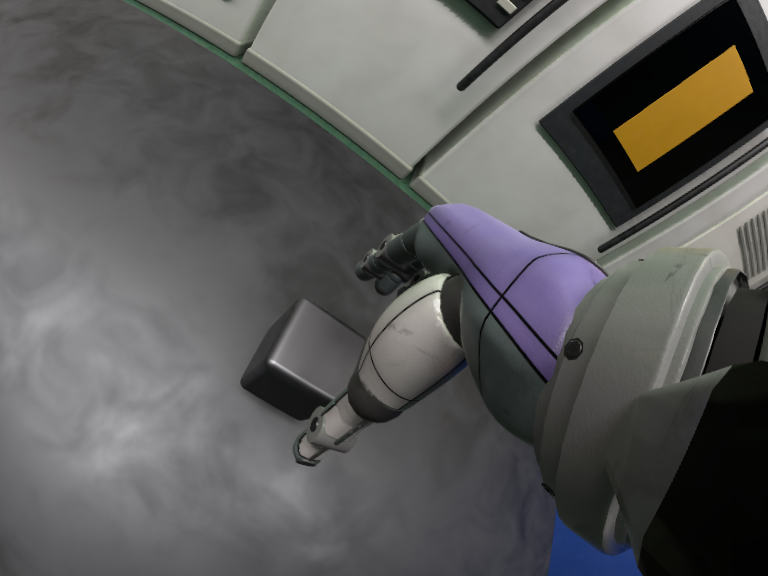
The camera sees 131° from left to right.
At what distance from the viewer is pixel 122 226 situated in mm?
179

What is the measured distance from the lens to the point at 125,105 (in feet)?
0.685

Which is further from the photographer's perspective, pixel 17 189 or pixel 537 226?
pixel 537 226

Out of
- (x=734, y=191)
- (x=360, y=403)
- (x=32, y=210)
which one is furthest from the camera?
(x=734, y=191)

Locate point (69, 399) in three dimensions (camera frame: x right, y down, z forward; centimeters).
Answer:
(-17.4, 6.2, 12.0)

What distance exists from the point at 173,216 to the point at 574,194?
165.3cm

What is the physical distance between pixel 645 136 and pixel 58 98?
174.8 cm

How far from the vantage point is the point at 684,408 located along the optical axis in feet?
0.044

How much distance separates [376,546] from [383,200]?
33.6 cm

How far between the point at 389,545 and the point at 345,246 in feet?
0.832

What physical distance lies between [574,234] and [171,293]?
1.802 meters

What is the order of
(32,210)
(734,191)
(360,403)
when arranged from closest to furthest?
(360,403) → (32,210) → (734,191)

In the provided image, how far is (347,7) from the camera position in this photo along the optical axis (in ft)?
3.399

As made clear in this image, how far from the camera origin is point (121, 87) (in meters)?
0.210

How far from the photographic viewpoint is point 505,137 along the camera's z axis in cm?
131.2

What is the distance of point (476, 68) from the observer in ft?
3.499

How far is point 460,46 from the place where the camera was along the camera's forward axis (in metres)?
1.073

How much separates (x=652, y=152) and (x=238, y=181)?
1.640 meters

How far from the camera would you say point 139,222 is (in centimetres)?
18.9

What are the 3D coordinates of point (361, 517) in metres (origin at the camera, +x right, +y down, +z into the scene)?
(-0.016, 0.160, 0.196)

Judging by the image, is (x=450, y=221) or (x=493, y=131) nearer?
(x=450, y=221)

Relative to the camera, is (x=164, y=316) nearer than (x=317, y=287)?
Yes

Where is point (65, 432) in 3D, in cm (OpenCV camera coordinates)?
(-17.3, 7.8, 11.1)
